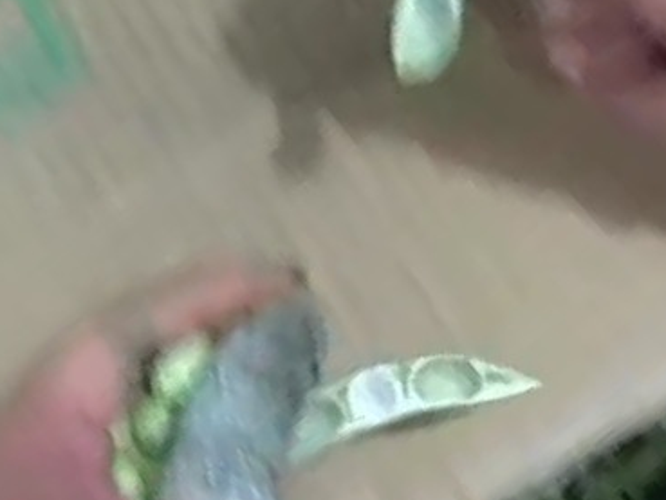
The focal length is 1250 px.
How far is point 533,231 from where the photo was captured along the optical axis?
0.329 metres

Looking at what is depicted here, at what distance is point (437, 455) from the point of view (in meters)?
0.310

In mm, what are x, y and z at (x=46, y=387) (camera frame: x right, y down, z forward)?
(-57, 27, 246)

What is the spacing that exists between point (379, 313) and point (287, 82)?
70 millimetres

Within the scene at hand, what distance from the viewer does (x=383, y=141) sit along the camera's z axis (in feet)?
1.114

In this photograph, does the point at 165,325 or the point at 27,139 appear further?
the point at 27,139

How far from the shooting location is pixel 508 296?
12.69 inches

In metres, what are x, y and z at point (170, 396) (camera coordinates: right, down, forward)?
(-0.035, 0.031, 0.267)

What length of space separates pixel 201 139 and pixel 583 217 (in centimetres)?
10.3

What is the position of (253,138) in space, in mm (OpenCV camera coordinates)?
(-21, -30, 338)

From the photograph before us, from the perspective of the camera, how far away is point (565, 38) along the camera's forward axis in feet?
0.910

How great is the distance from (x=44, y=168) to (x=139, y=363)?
0.097 m

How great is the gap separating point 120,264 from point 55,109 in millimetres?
50

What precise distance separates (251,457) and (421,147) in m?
0.122

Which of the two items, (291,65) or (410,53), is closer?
(410,53)

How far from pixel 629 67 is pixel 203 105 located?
0.117 m

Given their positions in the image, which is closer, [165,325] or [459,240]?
[165,325]

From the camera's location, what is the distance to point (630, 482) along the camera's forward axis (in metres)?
0.558

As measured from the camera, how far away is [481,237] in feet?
1.080

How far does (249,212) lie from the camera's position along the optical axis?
0.331 meters

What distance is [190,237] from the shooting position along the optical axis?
32.7 cm
